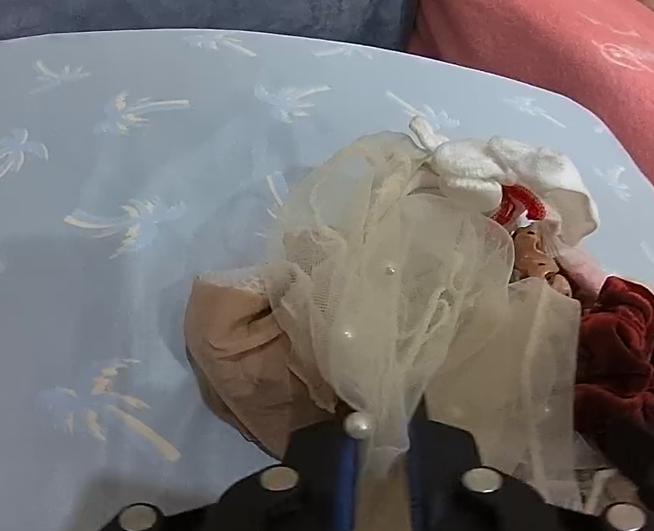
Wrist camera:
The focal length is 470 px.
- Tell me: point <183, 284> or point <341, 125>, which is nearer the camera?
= point <183, 284>
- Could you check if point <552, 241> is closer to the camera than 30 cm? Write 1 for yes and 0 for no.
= 1
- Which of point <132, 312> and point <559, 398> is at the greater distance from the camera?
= point <132, 312>
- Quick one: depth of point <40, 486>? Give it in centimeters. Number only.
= 12.6
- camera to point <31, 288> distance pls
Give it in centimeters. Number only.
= 16.9
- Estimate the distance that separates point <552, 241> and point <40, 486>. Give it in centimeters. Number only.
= 21.1
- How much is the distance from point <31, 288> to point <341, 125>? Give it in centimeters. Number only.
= 18.9
